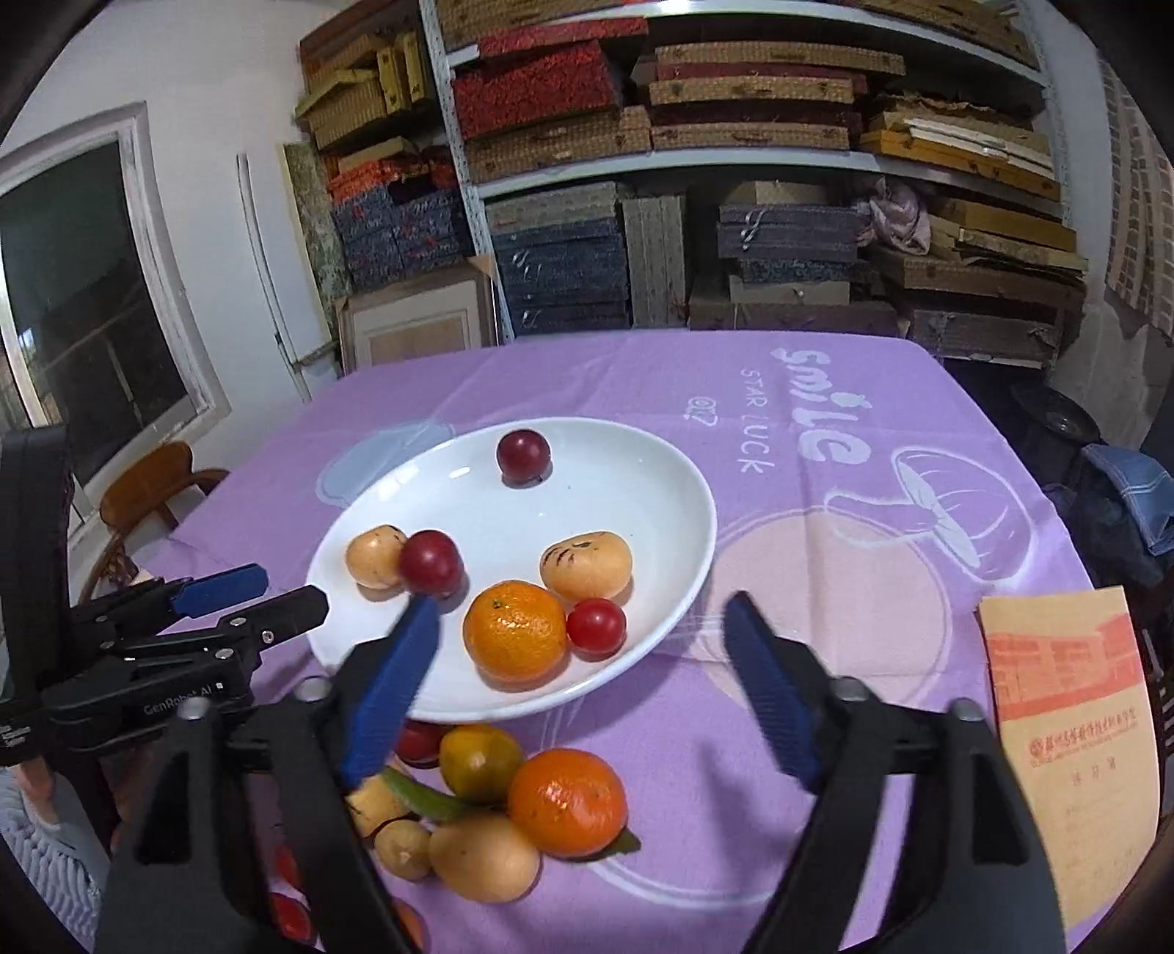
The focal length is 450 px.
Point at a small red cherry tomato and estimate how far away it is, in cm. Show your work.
Location: (596, 626)
Edges: (566, 629), (626, 629)
Span in pixels = 626 − 566 = 60 px
Real span ≈ 2.7 cm
Distance from the camera = focal length × real span / span in pixels = 450 × 2.7 / 60 = 20.2 cm
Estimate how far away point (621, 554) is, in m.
0.222
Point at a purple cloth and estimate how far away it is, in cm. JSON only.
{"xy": [844, 412], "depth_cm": 36.9}
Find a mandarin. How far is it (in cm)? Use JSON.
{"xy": [516, 633], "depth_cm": 18.5}
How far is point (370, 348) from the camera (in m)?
1.402
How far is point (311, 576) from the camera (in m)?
0.247
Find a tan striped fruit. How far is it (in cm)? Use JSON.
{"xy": [588, 563], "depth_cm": 21.5}
